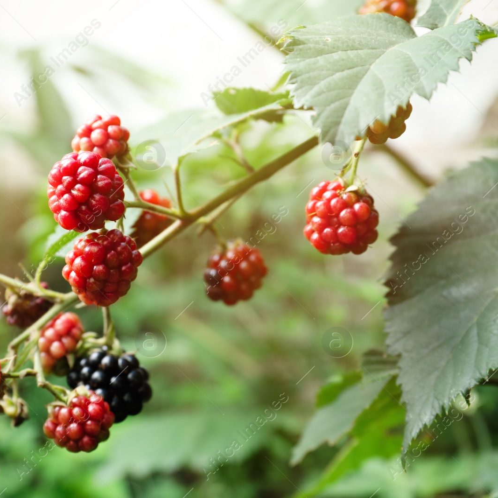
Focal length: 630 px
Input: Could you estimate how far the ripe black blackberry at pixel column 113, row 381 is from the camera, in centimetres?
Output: approximately 17.5 centimetres
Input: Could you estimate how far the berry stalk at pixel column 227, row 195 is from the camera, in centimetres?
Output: approximately 18.2 centimetres
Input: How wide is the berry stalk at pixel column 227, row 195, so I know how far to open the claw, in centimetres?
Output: approximately 0.3 centimetres
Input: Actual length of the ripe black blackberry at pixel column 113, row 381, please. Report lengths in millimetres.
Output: approximately 23 millimetres
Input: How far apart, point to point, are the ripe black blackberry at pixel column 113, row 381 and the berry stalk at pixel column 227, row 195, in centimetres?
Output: approximately 6.1 centimetres
